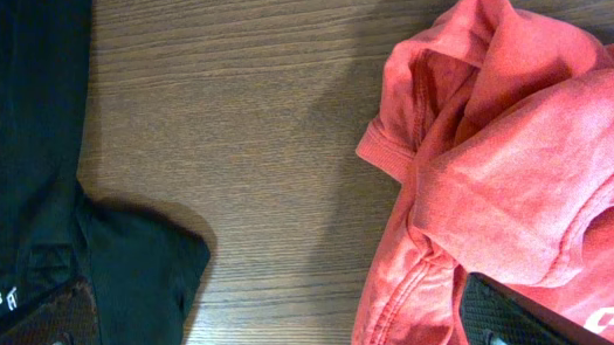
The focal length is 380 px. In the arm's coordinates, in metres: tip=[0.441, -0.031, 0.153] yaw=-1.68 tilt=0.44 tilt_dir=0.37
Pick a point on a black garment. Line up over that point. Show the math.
Black garment: pixel (7, 232)
Spot straight below the gripper: (329, 195)
Offset right in the image ≈ -0.245 m
Offset up in the image ≈ -0.038 m
Image right, in the arm's axes = (cos(yaw), sin(yaw)) = (cos(-1.68), sin(-1.68)) = (-0.109, -0.994)
Image up, in the arm's axes = (-sin(yaw), cos(yaw)) = (0.994, -0.109)
Move = offset right × image right + offset up × image up = -0.245 × (-0.109, -0.994) + (-0.038) × (0.994, -0.109) = (-0.011, 0.248) m
Target = tip + move = (0.441, -0.031) + (-0.011, 0.248) = (0.430, 0.217) m
Length of the move = √((-0.011)² + 0.248²) = 0.248 m
Lined up before moving (within 0.02 m)? 0.248 ≥ 0.02, so no
